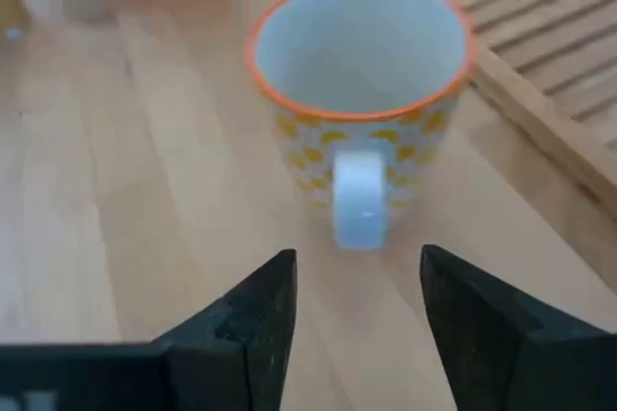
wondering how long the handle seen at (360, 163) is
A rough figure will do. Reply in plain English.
close to 0.03 m

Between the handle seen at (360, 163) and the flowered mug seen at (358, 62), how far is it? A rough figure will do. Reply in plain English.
Estimated: 0.05 m.

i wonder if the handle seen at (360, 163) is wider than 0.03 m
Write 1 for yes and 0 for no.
0

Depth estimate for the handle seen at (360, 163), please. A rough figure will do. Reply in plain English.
I'd say 0.12 m.

